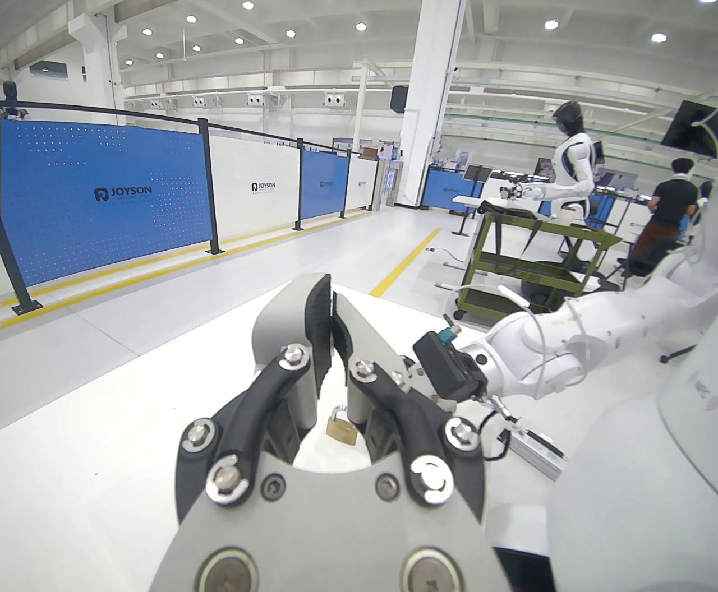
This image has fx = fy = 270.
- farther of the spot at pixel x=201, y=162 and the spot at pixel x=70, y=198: The spot at pixel x=201, y=162.
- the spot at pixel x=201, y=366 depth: 0.48 m.
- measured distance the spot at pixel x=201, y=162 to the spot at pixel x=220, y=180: 0.24 m.
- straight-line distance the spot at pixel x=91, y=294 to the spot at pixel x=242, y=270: 1.03 m.
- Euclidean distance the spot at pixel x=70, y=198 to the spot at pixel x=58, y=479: 2.00 m.
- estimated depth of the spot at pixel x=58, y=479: 0.28 m.
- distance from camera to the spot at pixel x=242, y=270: 2.30 m.
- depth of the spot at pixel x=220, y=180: 2.48 m.
